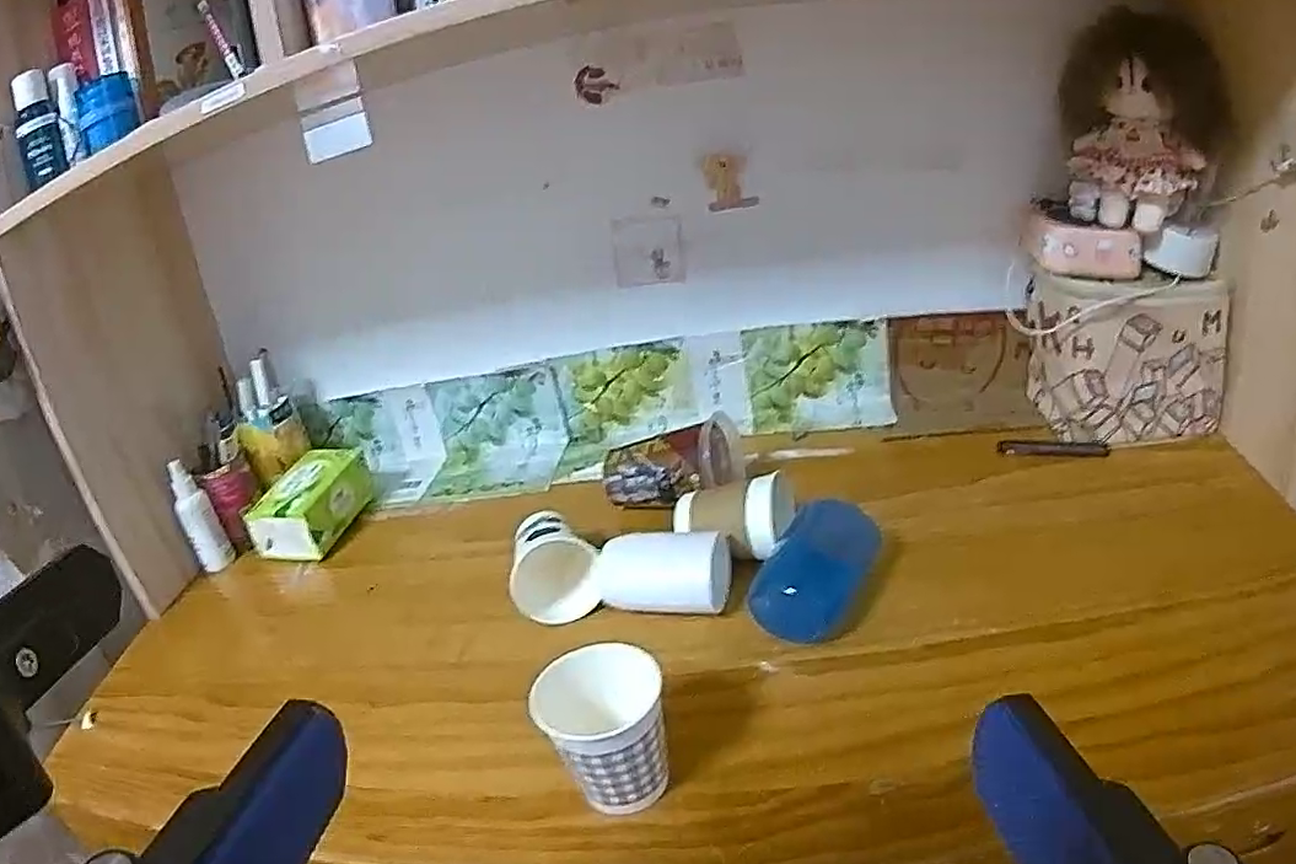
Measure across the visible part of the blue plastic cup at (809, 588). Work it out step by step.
Physical size ≈ 11.1 cm
Edge pixels: (776, 638), (863, 511)
Size in pixels = sqrt((863 - 776)^2 + (638 - 511)^2) = 154 px
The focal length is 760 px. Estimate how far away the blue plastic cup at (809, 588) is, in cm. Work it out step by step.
Distance from the camera = focal length * physical size / size in pixels = 760 * 11.1 / 154 = 54.8 cm
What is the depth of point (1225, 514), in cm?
52.5
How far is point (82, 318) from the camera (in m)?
0.596
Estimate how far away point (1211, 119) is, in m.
0.503
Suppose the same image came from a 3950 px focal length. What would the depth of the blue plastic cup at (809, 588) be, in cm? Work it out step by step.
Distance from the camera = focal length * physical size / size in pixels = 3950 * 11.1 / 154 = 284.7 cm
